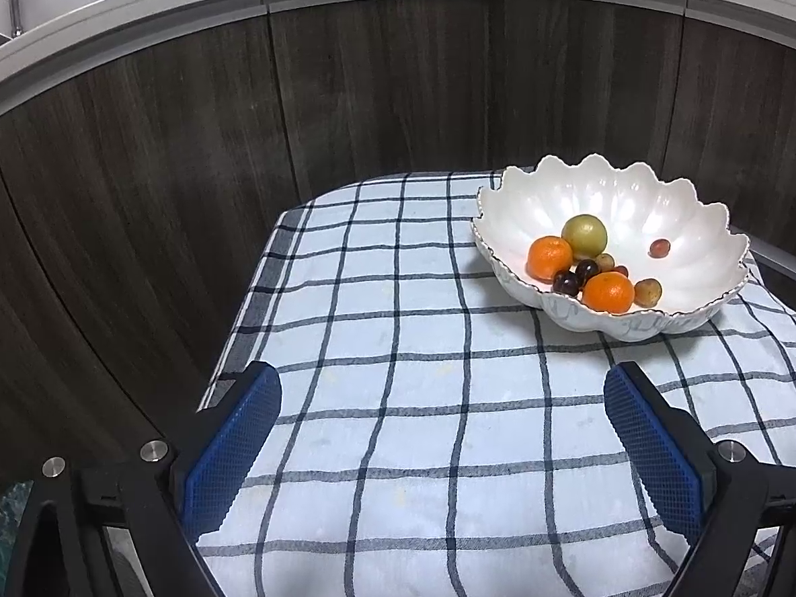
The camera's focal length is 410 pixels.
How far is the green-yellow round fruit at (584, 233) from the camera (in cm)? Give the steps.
True size ≈ 4.7 cm
Edges: (575, 215), (597, 256)
Size in pixels = √((597 − 575)² + (256 − 215)²) = 47 px
Depth = focal length × true size / size in pixels = 410 × 4.7 / 47 = 41.0 cm
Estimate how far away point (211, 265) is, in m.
0.537
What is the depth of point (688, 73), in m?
0.505
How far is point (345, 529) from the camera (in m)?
0.211
